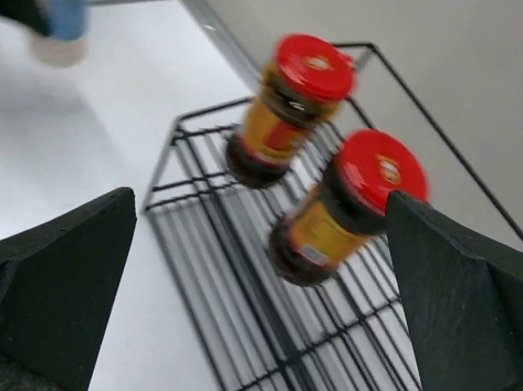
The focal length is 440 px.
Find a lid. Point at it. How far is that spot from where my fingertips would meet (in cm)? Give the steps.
Where the fingertips would meet: pixel (258, 198), depth ≈ 14.9 cm
Lid: pixel (317, 71), depth ≈ 31.2 cm
Ahead = object depth - fingertip depth = 31.2 - 14.9 = 16.3 cm
Right of the fingertips ≈ 3.6 cm
Down from the fingertips ≈ -7.0 cm
Straight-line distance = √(ahead² + right² + down²) = √(16.3² + 3.6² + (-7.0)²) = 18.1 cm
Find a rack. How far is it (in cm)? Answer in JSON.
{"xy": [327, 345], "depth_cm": 47.7}
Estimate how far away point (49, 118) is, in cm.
51.8
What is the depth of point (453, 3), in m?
0.467
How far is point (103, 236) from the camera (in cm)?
12.3
